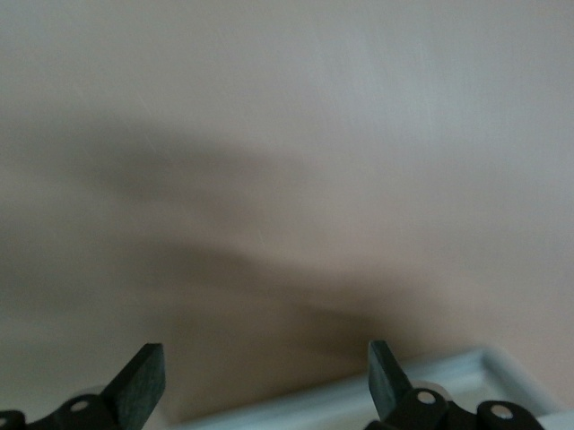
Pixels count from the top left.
Q1. Roughly how far is pixel [338, 405] from pixel [108, 314] in the actual scene, in centimetres?
A1. approximately 18.3 cm

Q2. Find the depth of pixel [338, 405]. In centimetres, please.
A2. approximately 25.7 cm

Q3. Pixel [89, 202] — depth, in centimetres?
A3. approximately 22.9 cm

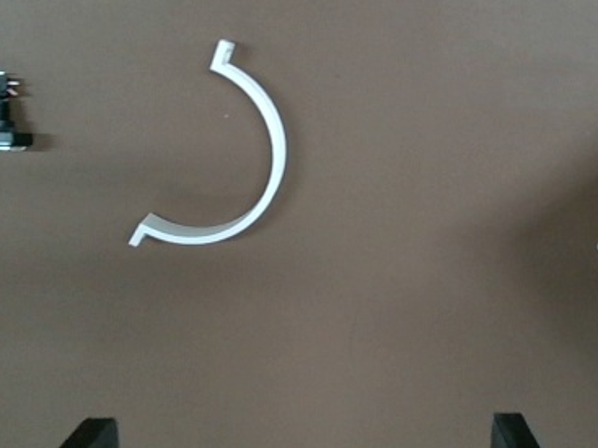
Q4. Roughly how far is pixel [421, 380] from pixel [158, 274] in the actual scene, in centimetres?
A4. approximately 26.1 cm

Q5. Find the depth of pixel [158, 274]. In centimetres, please.
A5. approximately 58.6 cm

Q6. Pixel [421, 380] — depth, in centimetres?
A6. approximately 59.2 cm

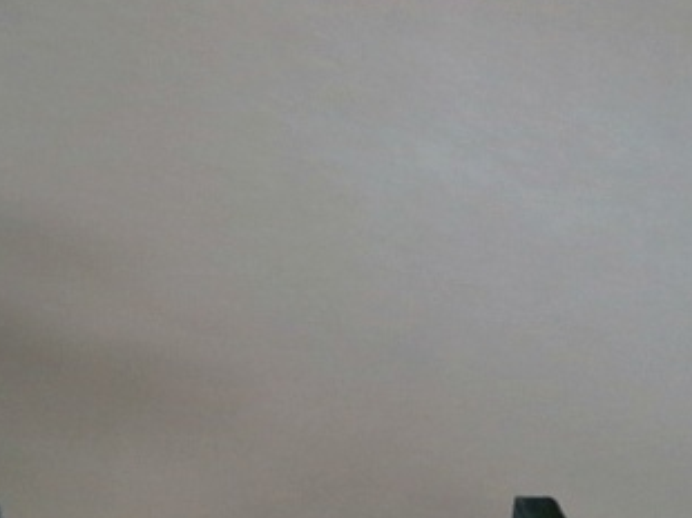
Q7. Roughly how far is pixel [563, 302] from pixel [25, 213] in the actual scene, in centimetres?
A7. approximately 27.9 cm

Q8. Find the depth of pixel [25, 213]. In centimetres, please.
A8. approximately 40.7 cm

Q9. Pixel [260, 99] — depth, in centimetres?
A9. approximately 42.3 cm

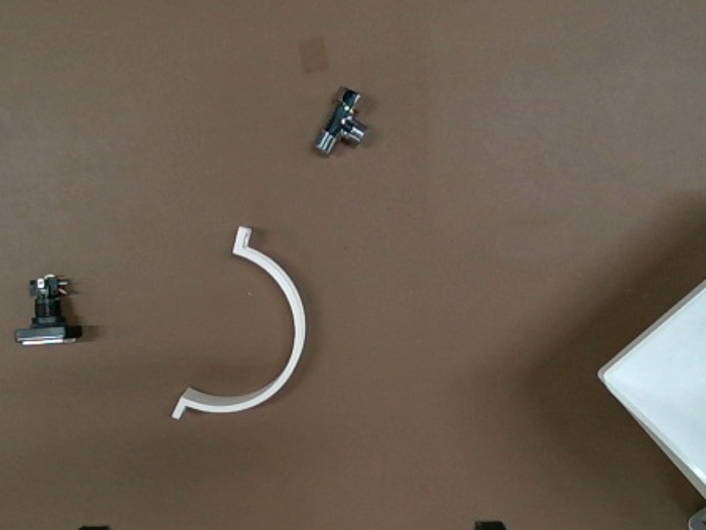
Q10. Roughly how far is pixel [326, 334] from pixel [340, 395] in the actual scene, in centimetres?
A10. approximately 6.1 cm

Q11. Find the depth of pixel [522, 349]. In centimetres, please.
A11. approximately 57.3 cm

Q12. Pixel [301, 121] — depth, in centimetres?
A12. approximately 56.3 cm

